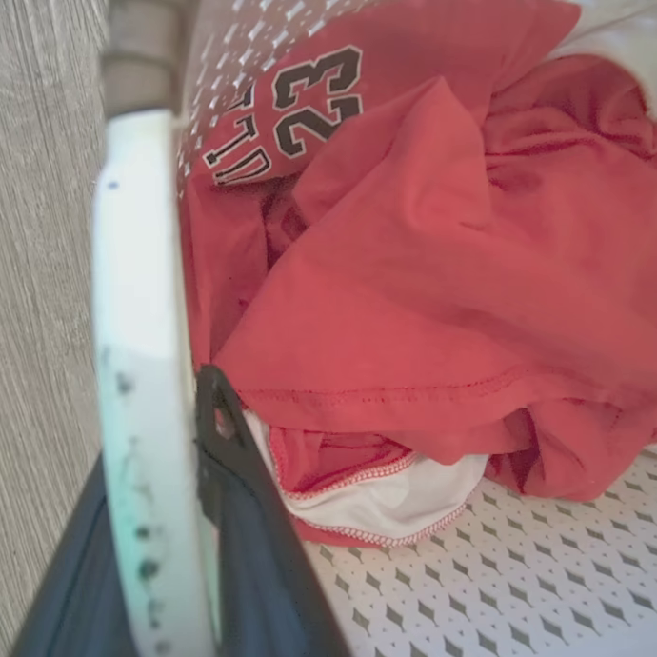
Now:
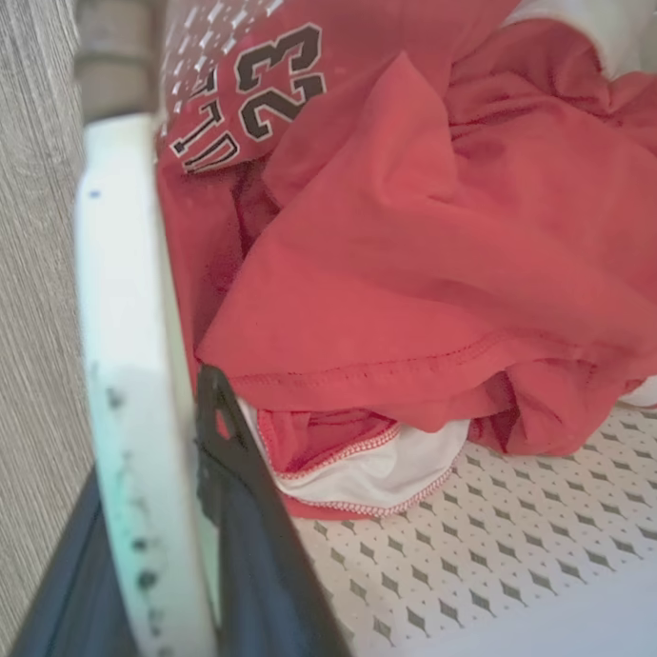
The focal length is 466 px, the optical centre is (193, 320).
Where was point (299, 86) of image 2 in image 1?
moved
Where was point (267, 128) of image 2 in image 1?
moved
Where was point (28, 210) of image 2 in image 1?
[8, 141]
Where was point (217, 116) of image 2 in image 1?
moved
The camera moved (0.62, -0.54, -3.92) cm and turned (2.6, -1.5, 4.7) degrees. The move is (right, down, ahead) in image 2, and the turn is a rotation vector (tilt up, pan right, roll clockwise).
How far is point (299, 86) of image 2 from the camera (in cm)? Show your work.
Match in image 1: it moved, so can't triangulate
Depth ~ 14.9 cm
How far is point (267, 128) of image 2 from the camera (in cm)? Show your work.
Match in image 1: it moved, so can't triangulate
Depth ~ 16.0 cm
